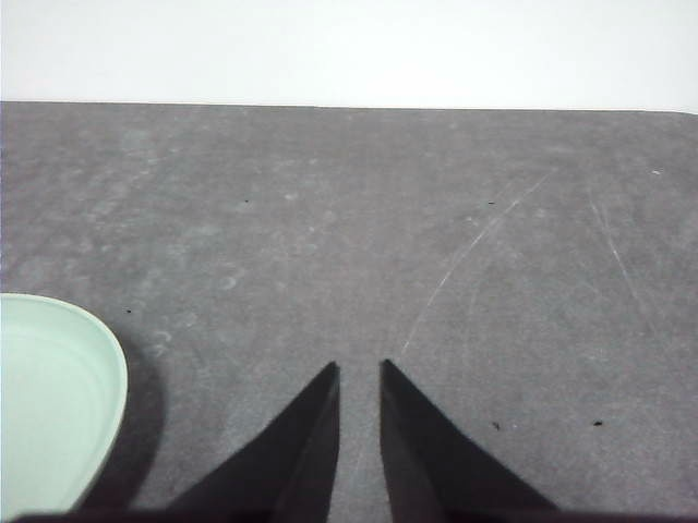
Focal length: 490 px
**Question:** Estimate the camera's range to the green plate near x=49, y=403. Report lengths in inches. Digits only.
**Answer:** 10.0

**Question:** What depth does the camera see the surface at x=382, y=204 at in inches? Digits only.
**Answer:** 17.7

**Question:** distance the surface at x=665, y=208 and the green plate near x=49, y=403
Report lengths in inches. Digits only.
**Answer:** 19.7

**Question:** The surface at x=638, y=135 — depth in inches? Digits only.
**Answer:** 24.2

**Question:** Is it the surface at x=566, y=482 or the surface at x=665, y=208 that's farther from the camera?
**Answer:** surface at x=665, y=208

**Question:** Could you tell me how far apart the surface at x=303, y=329 and the surface at x=634, y=172 really are in inches? Digits only.
**Answer:** 16.2

**Question:** Compute the norm of the vector from the surface at x=638, y=135 to the surface at x=431, y=351. Report lengths in inches. Digits only.
**Answer:** 19.3

**Question:** Tell which is farther away: the surface at x=634, y=172 or the surface at x=303, y=329.
**Answer:** surface at x=634, y=172

